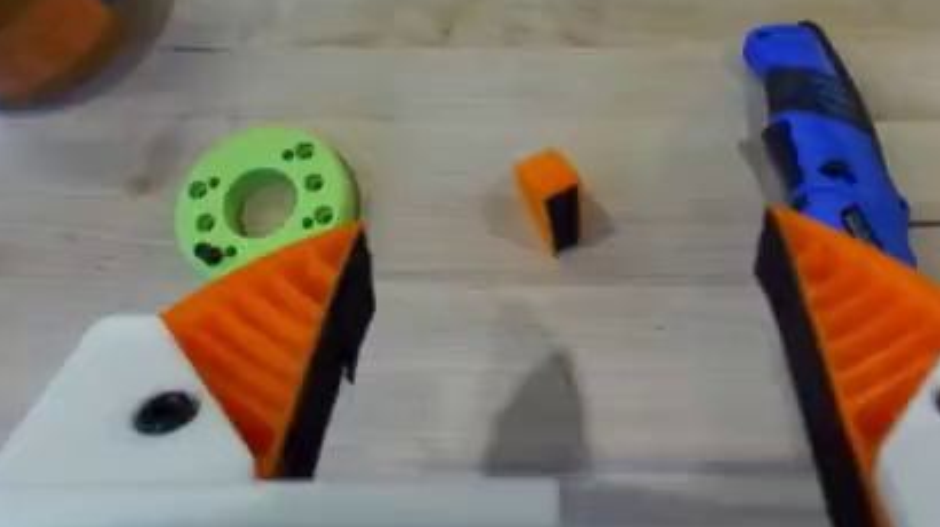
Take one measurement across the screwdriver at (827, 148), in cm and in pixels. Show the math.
Actual size ≈ 5.1 cm
Endpoints: (775, 171), (874, 129)
Size in the image = √((874 - 775)² + (171 - 129)²) = 108 px
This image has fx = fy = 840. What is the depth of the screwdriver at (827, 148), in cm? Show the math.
Depth = focal length · actual size / size in the image = 840 · 5.1 / 108 = 39.7 cm
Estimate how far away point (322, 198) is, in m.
0.43
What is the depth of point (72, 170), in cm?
46.3
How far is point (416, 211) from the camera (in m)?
0.44
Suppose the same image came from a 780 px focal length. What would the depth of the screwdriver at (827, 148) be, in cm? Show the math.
Depth = focal length · actual size / size in the image = 780 · 5.1 / 108 = 36.8 cm
